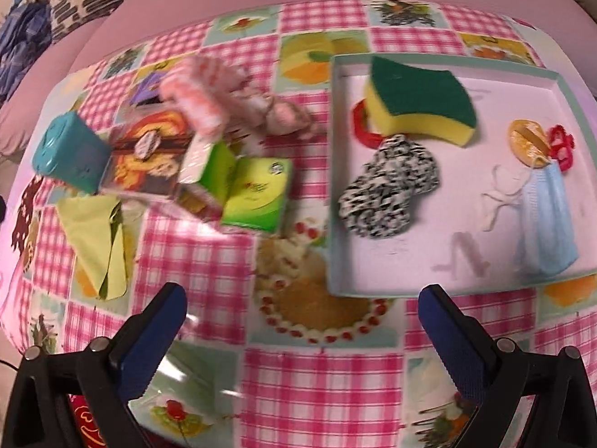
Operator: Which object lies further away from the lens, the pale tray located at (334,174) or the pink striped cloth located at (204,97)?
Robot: I think the pale tray.
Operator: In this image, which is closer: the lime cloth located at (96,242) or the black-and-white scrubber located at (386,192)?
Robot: The black-and-white scrubber is closest.
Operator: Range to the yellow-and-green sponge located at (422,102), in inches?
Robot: I'd estimate 8 in.
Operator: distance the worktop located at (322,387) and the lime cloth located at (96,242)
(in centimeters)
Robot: Roughly 28 cm.
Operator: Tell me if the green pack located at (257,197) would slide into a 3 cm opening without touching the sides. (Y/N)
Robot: N
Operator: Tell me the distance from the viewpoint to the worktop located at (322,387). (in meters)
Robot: Looks like 0.18 m.
